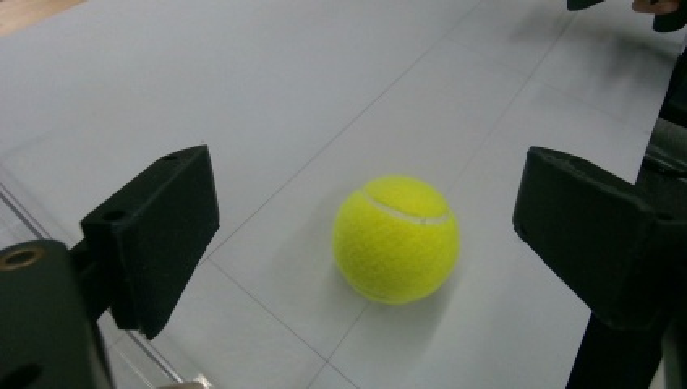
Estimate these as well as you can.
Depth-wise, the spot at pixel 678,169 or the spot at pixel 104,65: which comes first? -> spot at pixel 104,65
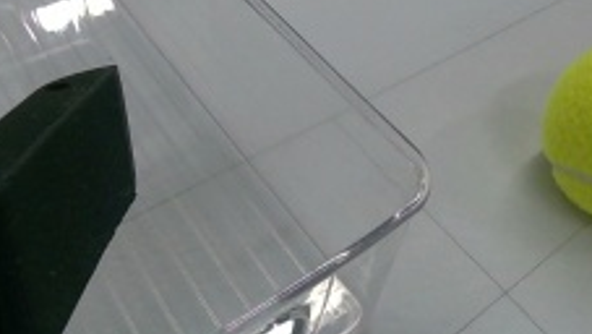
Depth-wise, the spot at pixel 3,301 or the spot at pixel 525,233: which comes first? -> spot at pixel 3,301
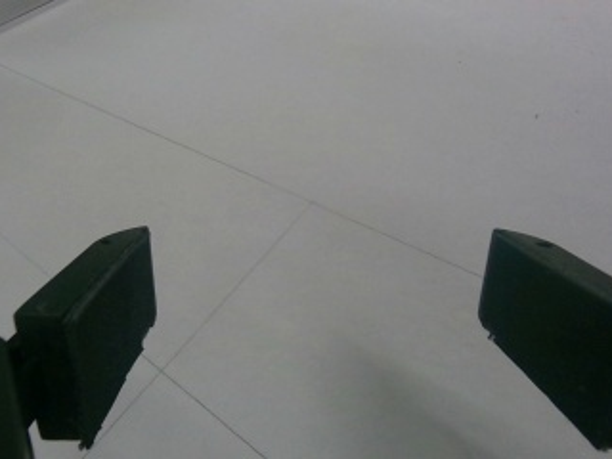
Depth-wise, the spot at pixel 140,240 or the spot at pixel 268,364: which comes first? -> spot at pixel 140,240
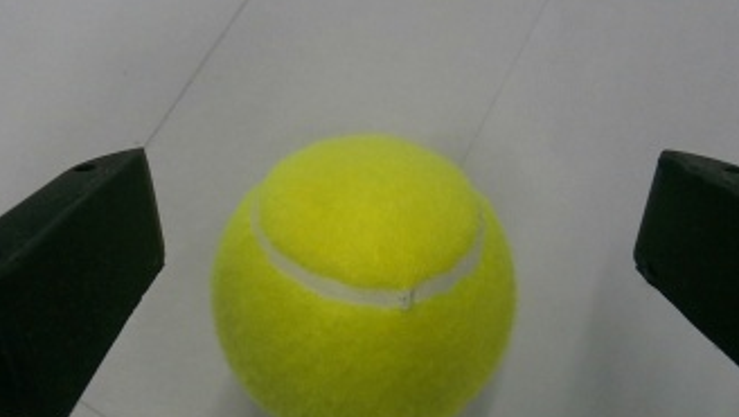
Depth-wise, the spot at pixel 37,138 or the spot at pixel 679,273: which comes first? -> spot at pixel 679,273
